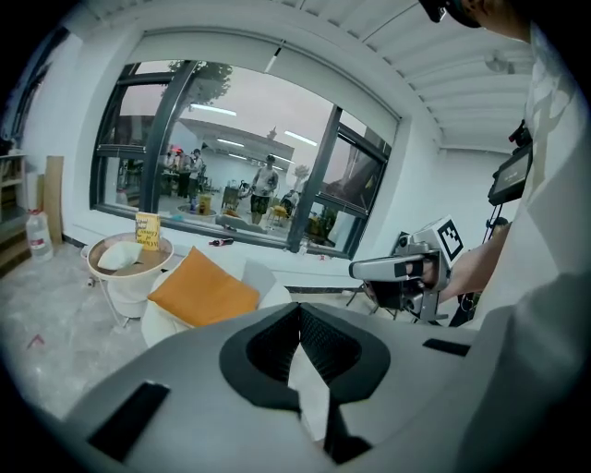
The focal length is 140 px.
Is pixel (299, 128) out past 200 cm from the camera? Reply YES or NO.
NO.
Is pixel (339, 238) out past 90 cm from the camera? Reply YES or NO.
YES.
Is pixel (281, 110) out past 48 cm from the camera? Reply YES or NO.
YES.
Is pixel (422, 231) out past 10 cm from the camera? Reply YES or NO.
YES.
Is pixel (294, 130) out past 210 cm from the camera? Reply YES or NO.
NO.
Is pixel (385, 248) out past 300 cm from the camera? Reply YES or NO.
NO.
